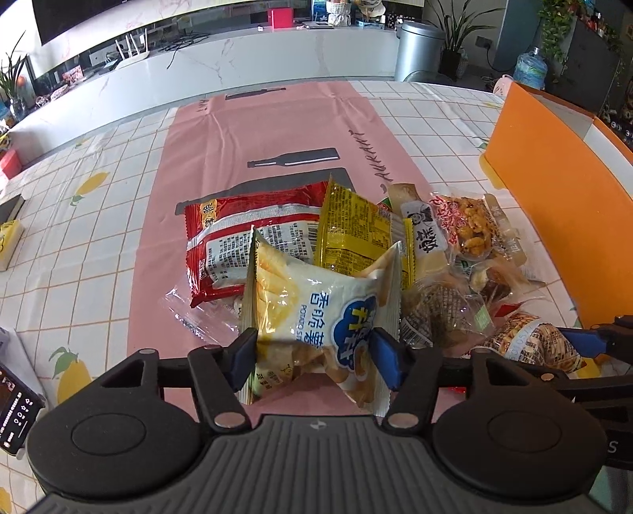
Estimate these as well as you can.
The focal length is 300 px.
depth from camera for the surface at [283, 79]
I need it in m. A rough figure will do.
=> About 1.40 metres.
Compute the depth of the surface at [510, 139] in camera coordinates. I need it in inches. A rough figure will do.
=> About 11 inches.
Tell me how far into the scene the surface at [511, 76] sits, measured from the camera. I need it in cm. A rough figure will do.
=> About 173 centimetres.
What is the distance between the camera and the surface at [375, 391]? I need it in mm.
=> About 140 millimetres.
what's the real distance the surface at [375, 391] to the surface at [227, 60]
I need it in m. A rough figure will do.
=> About 1.65 metres.
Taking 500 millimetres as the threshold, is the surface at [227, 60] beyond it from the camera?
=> Yep.
